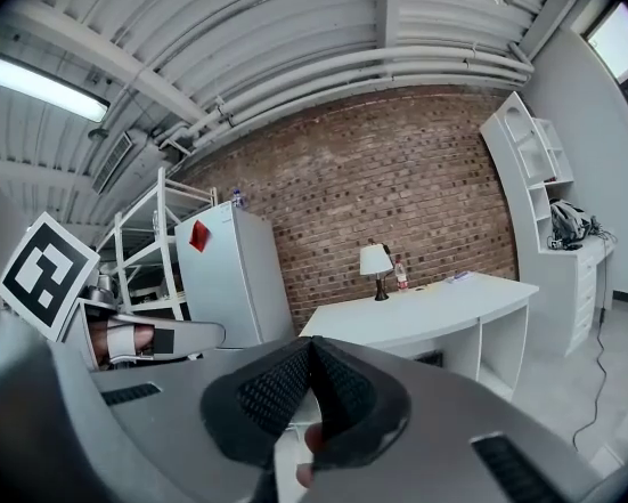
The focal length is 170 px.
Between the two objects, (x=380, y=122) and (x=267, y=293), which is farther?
(x=380, y=122)

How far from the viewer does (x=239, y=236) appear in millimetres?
909

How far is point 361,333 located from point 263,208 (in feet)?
4.15

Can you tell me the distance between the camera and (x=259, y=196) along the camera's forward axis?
1492 mm

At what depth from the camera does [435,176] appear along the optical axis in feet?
3.80

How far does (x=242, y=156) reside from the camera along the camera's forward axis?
1534 millimetres

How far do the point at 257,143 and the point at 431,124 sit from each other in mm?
1642

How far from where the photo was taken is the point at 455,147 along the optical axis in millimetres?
1104

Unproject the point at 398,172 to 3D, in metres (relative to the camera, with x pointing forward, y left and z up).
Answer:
(1.228, -0.675, 0.628)

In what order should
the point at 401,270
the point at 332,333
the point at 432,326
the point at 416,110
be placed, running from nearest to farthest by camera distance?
the point at 432,326, the point at 332,333, the point at 401,270, the point at 416,110

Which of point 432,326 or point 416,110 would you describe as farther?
point 416,110

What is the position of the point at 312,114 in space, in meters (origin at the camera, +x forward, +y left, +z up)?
(1.372, 0.007, 1.291)

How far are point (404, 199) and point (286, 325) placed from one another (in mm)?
1333

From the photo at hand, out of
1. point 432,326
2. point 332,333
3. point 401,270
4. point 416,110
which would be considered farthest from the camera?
point 416,110

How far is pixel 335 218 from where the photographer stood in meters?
1.35

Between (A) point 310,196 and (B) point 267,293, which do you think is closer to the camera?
(B) point 267,293

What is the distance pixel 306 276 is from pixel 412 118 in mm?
1689

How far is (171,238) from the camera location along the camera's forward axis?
1005 millimetres

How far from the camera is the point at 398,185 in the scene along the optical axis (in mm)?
1232

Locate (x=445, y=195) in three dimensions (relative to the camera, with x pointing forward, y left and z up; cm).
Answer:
(114.8, -104.6, 44.4)

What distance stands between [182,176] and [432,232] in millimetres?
2731

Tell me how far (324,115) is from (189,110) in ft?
4.35

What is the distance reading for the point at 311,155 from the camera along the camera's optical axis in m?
1.38
